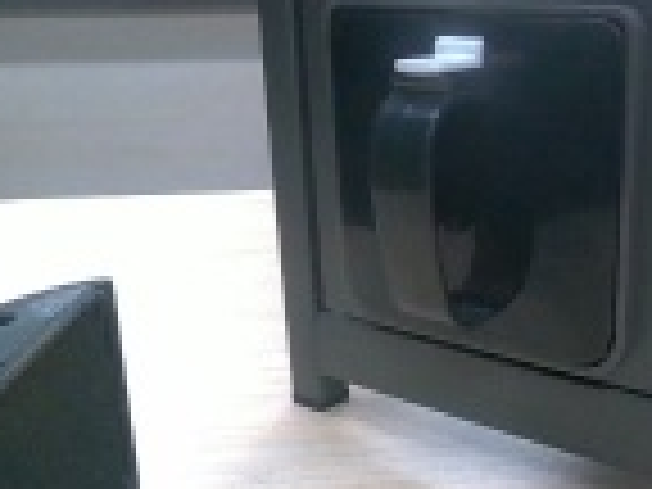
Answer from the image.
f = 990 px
### Find the depth of the spot at (129, 169).
(a) 621.7 centimeters
(b) 321.9 centimeters
(c) 166.6 centimeters
c

### Find the depth of the spot at (387, 2).
(a) 225.3 centimeters
(b) 104.0 centimeters
(c) 48.0 centimeters
(d) 22.2 centimeters
d

### Find the depth of the spot at (373, 418).
(a) 27.5 centimeters
(b) 53.0 centimeters
(c) 102.0 centimeters
a

### Find the depth of the spot at (224, 156).
(a) 166.8 centimeters
(b) 772.2 centimeters
(c) 1661.7 centimeters
(d) 358.9 centimeters
a

### Find the depth of the spot at (477, 65).
(a) 20.4 centimeters
(b) 36.5 centimeters
a

### Find the depth of the spot at (532, 52).
(a) 38.3 centimeters
(b) 20.0 centimeters
b

### Between the spot at (387, 2) and the spot at (224, 156), what's the distance?
(a) 78.4 centimeters
(b) 145.9 centimeters
b

### Can you tell how far the spot at (160, 373) is from the camera?
(a) 31.5 centimeters
(b) 19.1 centimeters
(c) 11.6 centimeters
(d) 7.0 centimeters
a

